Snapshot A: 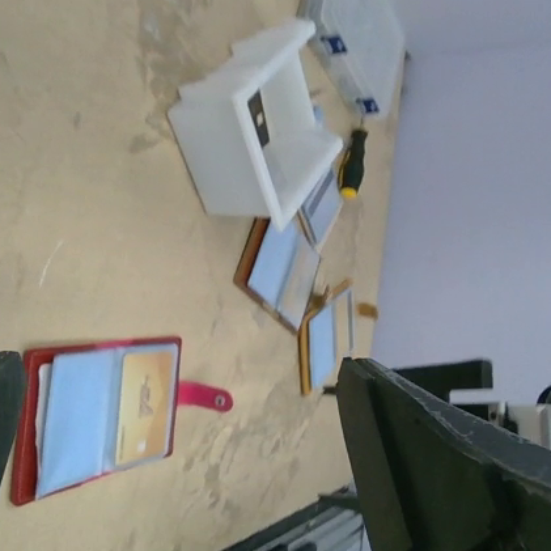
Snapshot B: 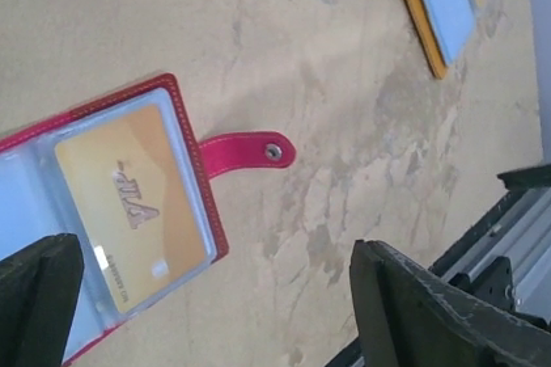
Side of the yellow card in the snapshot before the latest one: left.
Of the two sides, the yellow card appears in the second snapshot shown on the left.
